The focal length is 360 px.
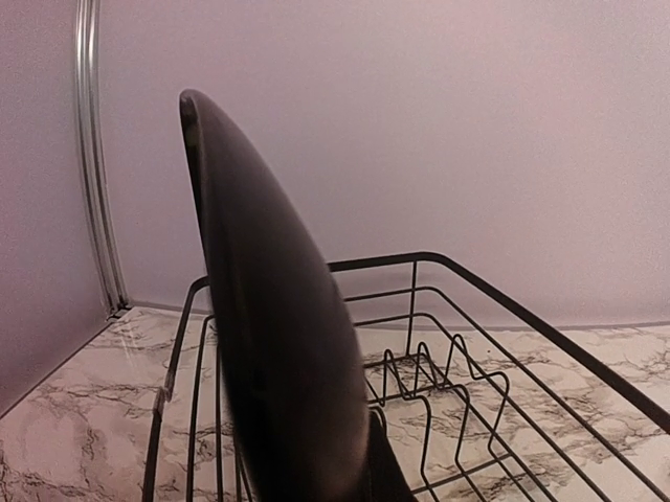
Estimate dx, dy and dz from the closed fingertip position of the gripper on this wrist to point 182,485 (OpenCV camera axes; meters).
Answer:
(-0.114, 0.132, 0.128)

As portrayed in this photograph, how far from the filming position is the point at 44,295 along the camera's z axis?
1.340ft

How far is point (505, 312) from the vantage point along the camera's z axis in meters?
0.447

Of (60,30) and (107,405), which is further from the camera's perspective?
(60,30)

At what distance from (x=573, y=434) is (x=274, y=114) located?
1.573 ft

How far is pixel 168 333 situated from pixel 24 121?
14.19 inches

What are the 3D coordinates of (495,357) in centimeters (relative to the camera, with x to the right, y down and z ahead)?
(19.4, 12.5, 37.1)

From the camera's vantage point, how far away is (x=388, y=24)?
369 millimetres

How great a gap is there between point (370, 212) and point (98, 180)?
424 millimetres

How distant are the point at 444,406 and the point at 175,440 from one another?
0.248 m

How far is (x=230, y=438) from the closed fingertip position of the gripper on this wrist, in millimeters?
231

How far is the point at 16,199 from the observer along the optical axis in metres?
0.355

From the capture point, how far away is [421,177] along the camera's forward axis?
42.1cm

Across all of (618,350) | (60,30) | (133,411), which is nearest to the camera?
(133,411)

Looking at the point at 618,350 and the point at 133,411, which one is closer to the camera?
the point at 133,411

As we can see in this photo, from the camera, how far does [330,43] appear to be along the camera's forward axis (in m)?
0.388

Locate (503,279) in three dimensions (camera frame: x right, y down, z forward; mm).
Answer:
(234, 42, 440)

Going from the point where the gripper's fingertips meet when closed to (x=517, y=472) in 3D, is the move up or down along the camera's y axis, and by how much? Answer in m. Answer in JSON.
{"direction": "down", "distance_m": 0.127}

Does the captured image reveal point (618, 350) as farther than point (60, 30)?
No

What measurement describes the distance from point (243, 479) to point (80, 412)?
192mm

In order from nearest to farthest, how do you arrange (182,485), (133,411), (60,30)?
1. (182,485)
2. (133,411)
3. (60,30)

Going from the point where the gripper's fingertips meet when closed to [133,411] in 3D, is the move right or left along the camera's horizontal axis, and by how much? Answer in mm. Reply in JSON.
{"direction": "left", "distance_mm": 193}

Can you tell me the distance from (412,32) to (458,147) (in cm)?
15.0

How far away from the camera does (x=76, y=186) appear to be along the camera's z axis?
47.2 cm

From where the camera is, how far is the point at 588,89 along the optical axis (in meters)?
0.342

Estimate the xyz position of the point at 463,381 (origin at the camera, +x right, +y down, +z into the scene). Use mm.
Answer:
(141, 138, 338)

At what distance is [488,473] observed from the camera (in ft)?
0.742
